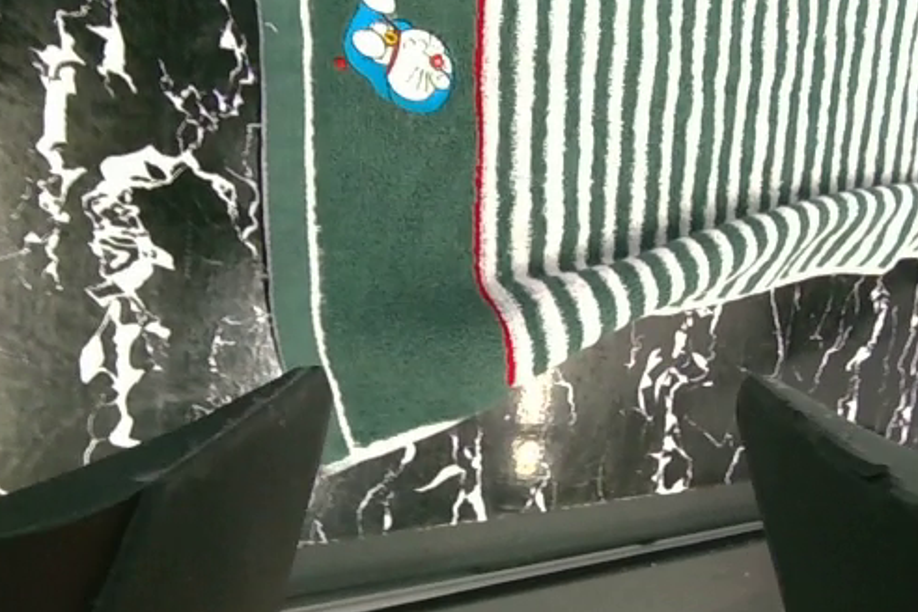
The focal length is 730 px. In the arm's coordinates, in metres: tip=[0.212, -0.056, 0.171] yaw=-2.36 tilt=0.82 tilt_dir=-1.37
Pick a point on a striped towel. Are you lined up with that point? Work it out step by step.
Striped towel: at (603, 83)
Spot straight below the gripper: (325, 263)
Offset right in the picture ≈ 0.130 m
Offset up in the picture ≈ 0.074 m
Picture right, in the arm's axes = (cos(yaw), sin(yaw)) = (cos(-2.36), sin(-2.36)) = (-0.710, -0.704)
Picture up, in the arm's axes = (-sin(yaw), cos(yaw)) = (0.704, -0.710)
Move = offset right × picture right + offset up × picture up = 0.130 × (-0.710, -0.704) + 0.074 × (0.704, -0.710) = (-0.040, -0.144) m
Goal = tip + move = (0.212, -0.056) + (-0.040, -0.144) = (0.172, -0.200) m
Distance to move = √((-0.040)² + (-0.144)²) = 0.149 m
Lined up (within 0.02 m)? 0.149 ≥ 0.02, so no
